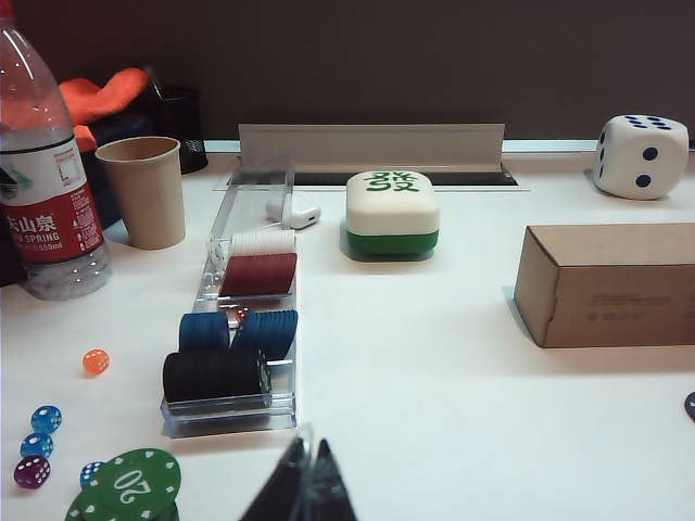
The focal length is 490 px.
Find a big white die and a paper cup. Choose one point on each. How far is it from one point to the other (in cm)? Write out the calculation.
Big white die: at (641, 155), depth ≈ 55.6 cm
Paper cup: at (142, 190), depth ≈ 44.8 cm
Gap across the image ≈ 51.6 cm
Depth gap = 55.6 − 44.8 = 10.8 cm
Straight-line distance = √(gap across the image² + depth gap²) = √(51.6² + 10.8²) = 52.7 cm
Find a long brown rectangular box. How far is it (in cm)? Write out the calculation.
Pixel: (608, 284)
Edge pixels: (604, 224), (605, 347)
Size in pixels = √((605 − 604)² + (347 − 224)²) = 123 px
Physical size ≈ 9.0 cm
Distance from the camera = focal length × physical size ÷ size in pixels = 490 × 9.0 ÷ 123 = 35.9 cm
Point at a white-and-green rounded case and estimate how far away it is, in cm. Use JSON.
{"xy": [393, 212], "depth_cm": 43.4}
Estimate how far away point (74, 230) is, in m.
0.387
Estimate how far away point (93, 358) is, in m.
0.329
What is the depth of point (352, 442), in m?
0.282
